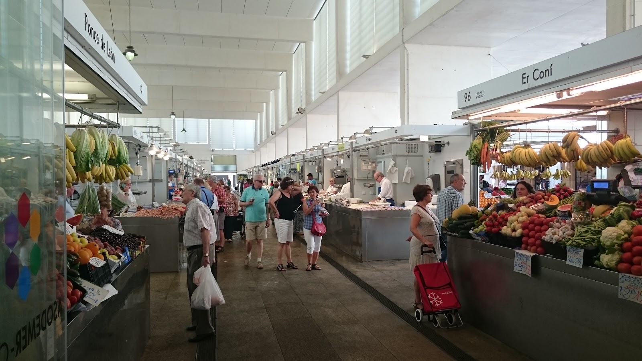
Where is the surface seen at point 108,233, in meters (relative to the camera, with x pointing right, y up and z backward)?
(-2.02, -0.50, -4.20)

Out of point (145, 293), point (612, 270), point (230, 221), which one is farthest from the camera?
point (230, 221)

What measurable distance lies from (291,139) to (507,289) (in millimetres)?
17759

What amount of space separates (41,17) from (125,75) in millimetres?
2555

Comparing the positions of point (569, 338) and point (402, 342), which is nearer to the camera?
point (569, 338)

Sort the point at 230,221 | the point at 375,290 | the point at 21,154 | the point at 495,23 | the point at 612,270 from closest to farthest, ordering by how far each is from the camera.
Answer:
the point at 21,154 → the point at 612,270 → the point at 375,290 → the point at 495,23 → the point at 230,221

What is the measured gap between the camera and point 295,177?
19.9m

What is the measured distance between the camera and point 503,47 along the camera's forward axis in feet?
31.9

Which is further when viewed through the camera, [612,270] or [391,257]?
[391,257]

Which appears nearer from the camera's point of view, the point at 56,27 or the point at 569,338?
the point at 56,27

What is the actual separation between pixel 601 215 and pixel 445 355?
1.94 meters

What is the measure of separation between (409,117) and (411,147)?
204 centimetres

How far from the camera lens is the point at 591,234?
3.70 metres

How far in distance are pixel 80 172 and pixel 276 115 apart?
2187 cm

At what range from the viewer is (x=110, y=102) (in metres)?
4.28

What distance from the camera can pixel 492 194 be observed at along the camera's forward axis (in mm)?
10367

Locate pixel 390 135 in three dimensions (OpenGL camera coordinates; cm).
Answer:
(131, 85, -835)

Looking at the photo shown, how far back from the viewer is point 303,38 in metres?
15.0

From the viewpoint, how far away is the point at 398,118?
1395 centimetres

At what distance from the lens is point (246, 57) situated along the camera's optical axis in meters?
17.5

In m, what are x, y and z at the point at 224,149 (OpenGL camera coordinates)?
(-8.34, 2.73, -38.41)

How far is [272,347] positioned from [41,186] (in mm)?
3525

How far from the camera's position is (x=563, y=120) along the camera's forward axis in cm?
1315
